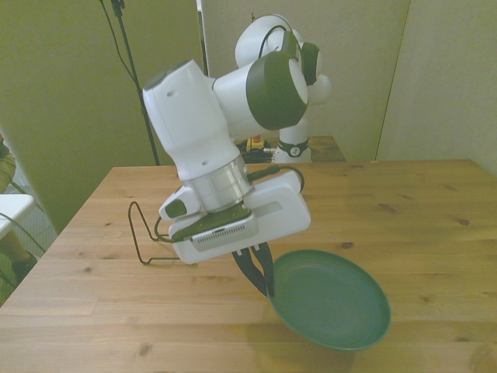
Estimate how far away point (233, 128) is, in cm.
42.0
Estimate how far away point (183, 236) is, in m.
0.437
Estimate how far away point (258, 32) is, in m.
0.550
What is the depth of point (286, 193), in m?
0.389
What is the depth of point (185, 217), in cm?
41.4
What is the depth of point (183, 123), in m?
0.349
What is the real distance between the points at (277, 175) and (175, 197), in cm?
13.8
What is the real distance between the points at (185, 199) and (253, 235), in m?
0.105
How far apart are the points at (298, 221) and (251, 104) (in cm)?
16.3
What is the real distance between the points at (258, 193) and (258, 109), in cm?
10.7
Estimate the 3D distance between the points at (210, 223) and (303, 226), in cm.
12.9
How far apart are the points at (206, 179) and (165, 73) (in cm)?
13.2
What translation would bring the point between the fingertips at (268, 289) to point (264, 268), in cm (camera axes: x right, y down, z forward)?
-0.7, -4.0, -2.7
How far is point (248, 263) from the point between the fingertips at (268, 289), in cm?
6.2
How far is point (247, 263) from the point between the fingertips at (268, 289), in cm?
6.4
